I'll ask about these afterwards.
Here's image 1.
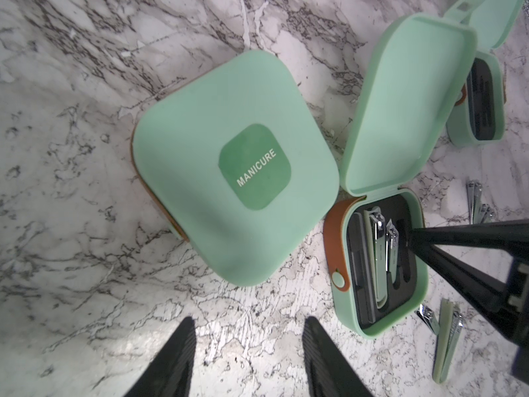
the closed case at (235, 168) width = 10.2 cm
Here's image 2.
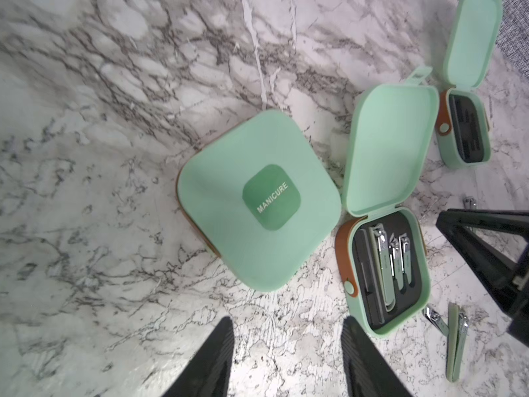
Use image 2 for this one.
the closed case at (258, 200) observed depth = 15.6 cm
